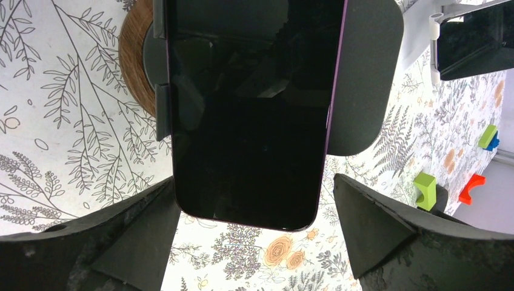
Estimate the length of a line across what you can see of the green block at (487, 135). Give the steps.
True size ~ 5.7 cm
Opposite edges: (481, 147), (494, 125)
Apparent size = sqrt((494 - 481)**2 + (147 - 125)**2) = 26 px
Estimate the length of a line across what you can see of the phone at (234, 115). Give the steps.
True size ~ 6.0 cm
Opposite edges: (174, 115), (330, 115)
Apparent size = 330 - 174 = 156 px
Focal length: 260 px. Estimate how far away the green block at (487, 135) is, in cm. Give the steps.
Distance from the camera = focal length * true size / apparent size = 260 * 5.7 / 26 = 57.0 cm
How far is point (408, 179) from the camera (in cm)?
44.4
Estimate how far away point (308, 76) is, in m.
0.092
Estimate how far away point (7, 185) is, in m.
0.144
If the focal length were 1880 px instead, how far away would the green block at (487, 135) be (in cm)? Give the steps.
Distance from the camera = focal length * true size / apparent size = 1880 * 5.7 / 26 = 412.2 cm
